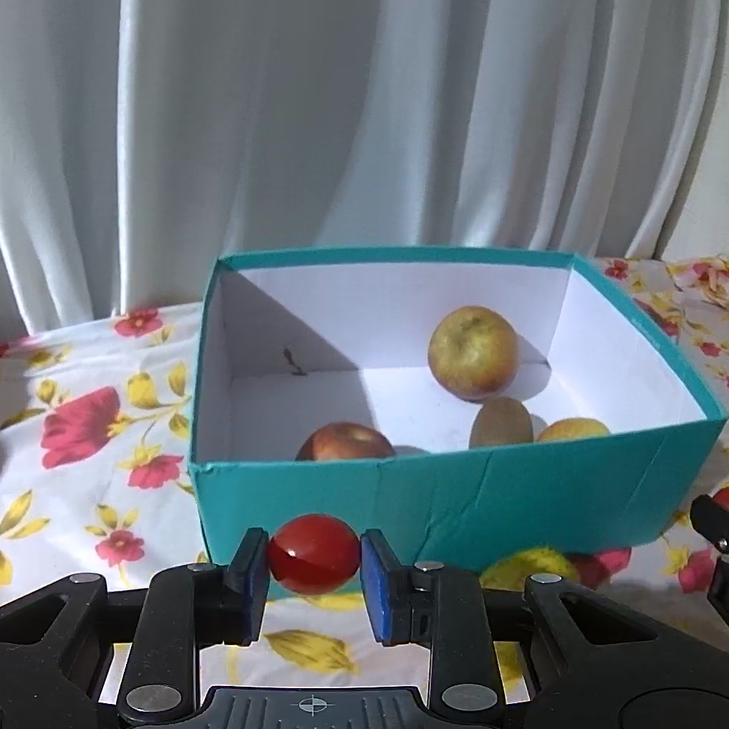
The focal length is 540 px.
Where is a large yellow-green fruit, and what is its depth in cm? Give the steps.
Pixel: (474, 352)
Edge pixels: (435, 329), (512, 377)
Size in pixels = √((512 - 435)² + (377 - 329)²) = 91 px
True size ≈ 6.8 cm
Distance = focal length · true size / size in pixels = 540 · 6.8 / 91 = 40.4 cm
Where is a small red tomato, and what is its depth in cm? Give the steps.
Pixel: (315, 553)
Edge pixels: (313, 514), (313, 594)
Size in pixels = 594 - 514 = 80 px
True size ≈ 2.0 cm
Distance = focal length · true size / size in pixels = 540 · 2.0 / 80 = 13.5 cm
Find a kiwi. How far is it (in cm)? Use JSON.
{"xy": [502, 420], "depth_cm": 34.0}
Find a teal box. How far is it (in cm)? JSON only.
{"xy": [315, 336], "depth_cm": 41.5}
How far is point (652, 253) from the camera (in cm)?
65.4
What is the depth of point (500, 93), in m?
0.44
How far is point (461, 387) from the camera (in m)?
0.38
